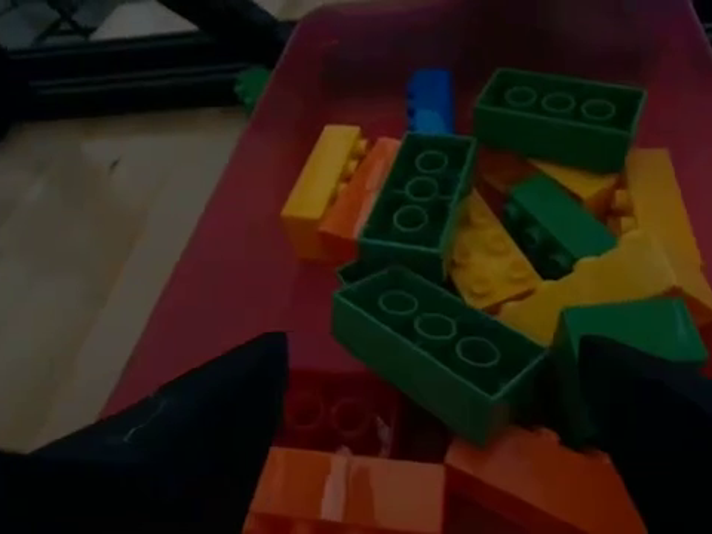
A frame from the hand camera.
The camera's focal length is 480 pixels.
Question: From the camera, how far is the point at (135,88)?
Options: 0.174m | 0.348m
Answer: 0.348m

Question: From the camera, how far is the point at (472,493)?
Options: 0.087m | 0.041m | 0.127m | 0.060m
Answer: 0.127m

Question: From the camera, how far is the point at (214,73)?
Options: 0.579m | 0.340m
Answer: 0.340m

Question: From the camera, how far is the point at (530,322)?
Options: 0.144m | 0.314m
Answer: 0.144m

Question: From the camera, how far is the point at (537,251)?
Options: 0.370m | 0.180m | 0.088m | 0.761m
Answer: 0.180m

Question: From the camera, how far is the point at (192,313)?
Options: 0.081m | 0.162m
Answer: 0.162m

